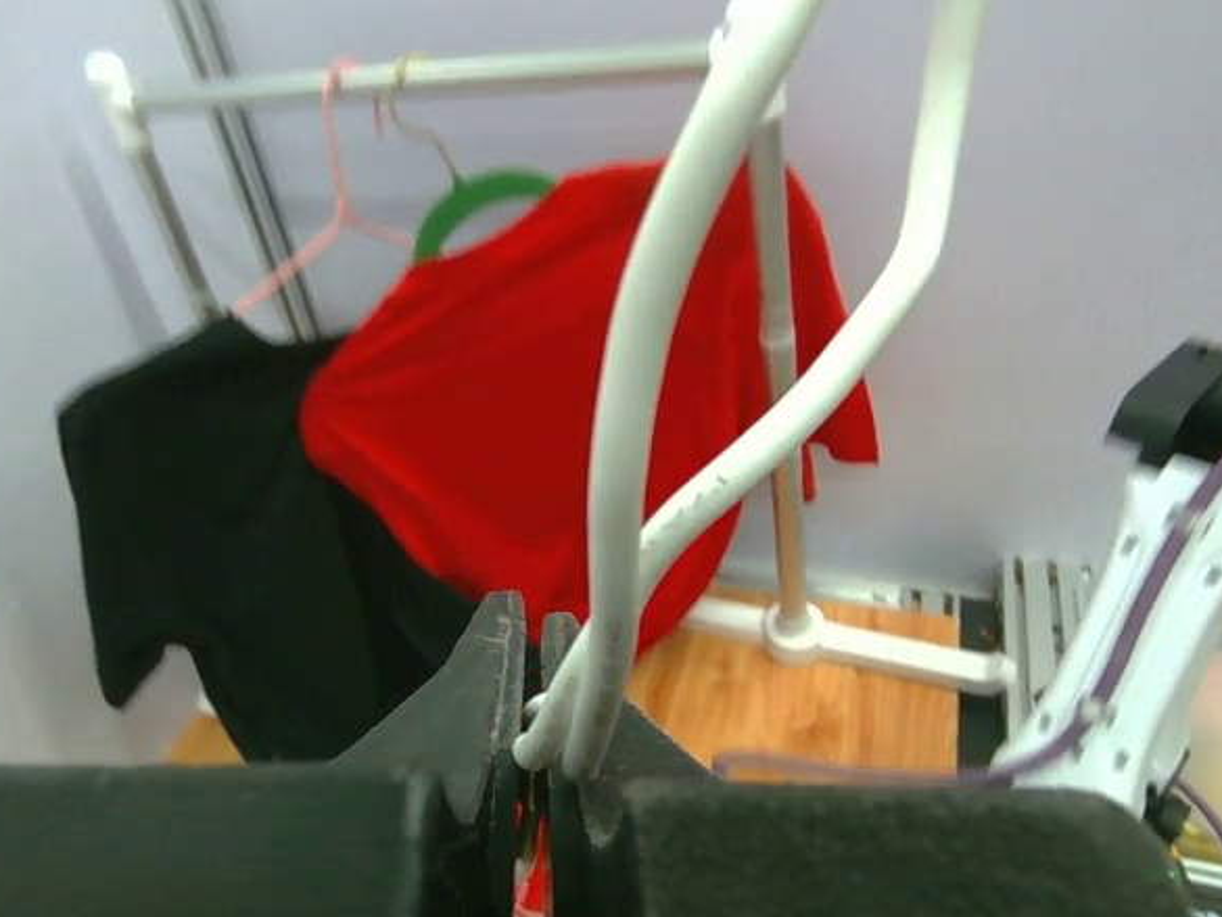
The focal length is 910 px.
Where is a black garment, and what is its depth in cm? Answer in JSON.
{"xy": [247, 569], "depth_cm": 70.1}
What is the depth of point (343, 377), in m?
0.677
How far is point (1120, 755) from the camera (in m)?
0.412
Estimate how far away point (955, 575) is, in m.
0.924
